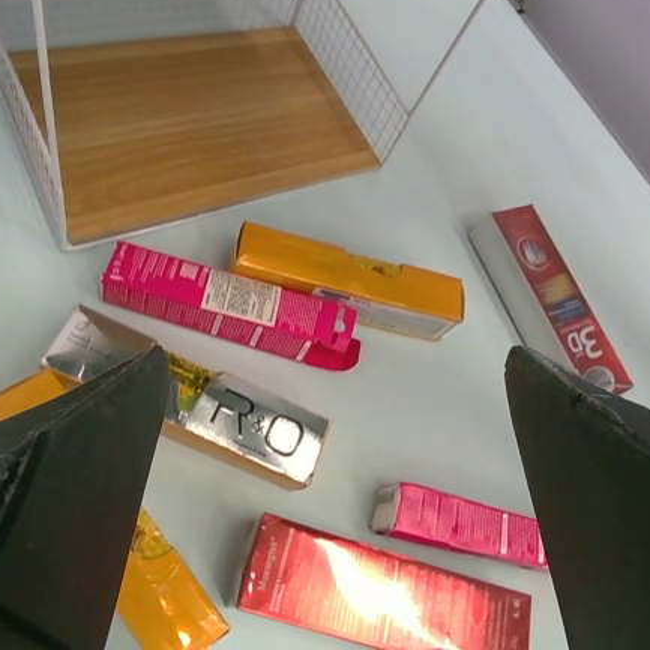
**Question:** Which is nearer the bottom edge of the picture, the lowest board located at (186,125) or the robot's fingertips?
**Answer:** The robot's fingertips

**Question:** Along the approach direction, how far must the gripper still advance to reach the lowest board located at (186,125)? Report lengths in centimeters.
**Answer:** 36.0cm

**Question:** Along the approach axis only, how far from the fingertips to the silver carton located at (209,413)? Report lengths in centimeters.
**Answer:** 10.0cm

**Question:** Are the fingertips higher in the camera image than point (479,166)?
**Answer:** No

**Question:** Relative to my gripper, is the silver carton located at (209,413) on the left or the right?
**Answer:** Left

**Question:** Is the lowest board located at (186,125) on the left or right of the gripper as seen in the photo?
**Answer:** Left

